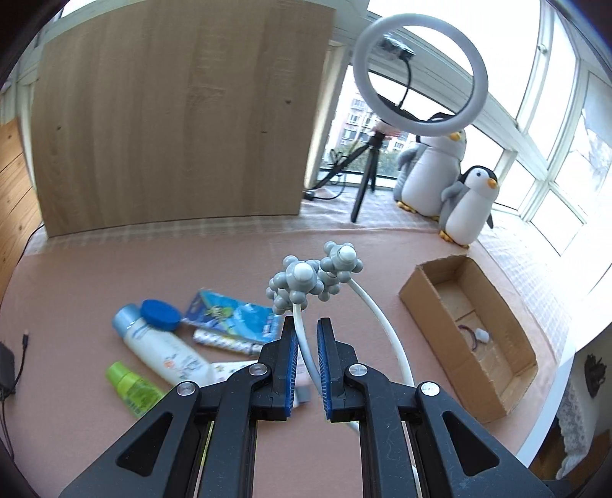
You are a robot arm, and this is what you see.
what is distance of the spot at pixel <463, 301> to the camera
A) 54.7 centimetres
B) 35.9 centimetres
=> B)
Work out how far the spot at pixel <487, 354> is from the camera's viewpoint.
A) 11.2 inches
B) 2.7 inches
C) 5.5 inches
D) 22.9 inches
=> A)
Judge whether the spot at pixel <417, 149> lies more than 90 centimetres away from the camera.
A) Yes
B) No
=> B)
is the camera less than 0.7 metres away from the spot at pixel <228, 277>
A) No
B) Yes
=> B)
